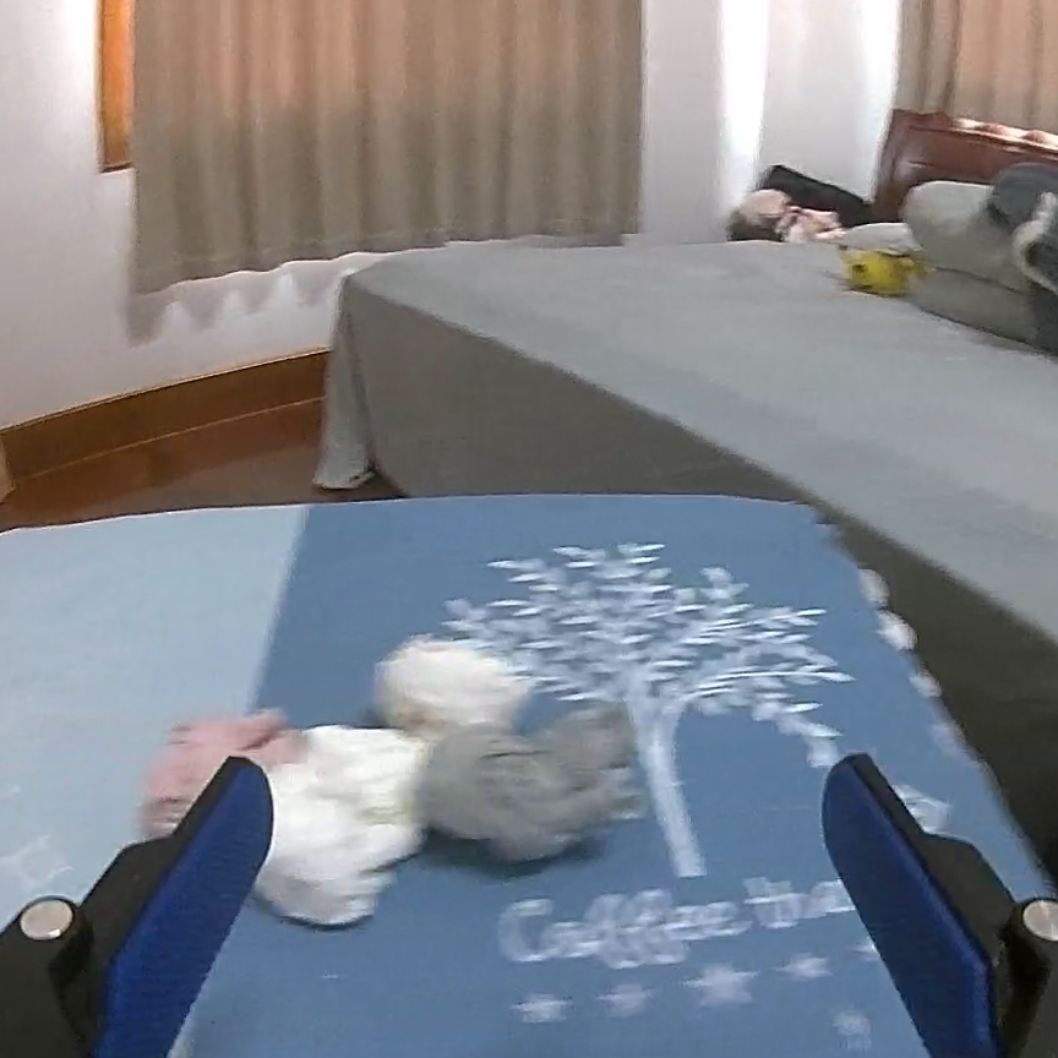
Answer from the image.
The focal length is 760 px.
Is the grey cloth near (519,796) more than 8 cm wide from edge to edge? No
which direction does the grey cloth near (519,796) need to be dragged to reach the pink cloth near (200,747), right or left? left
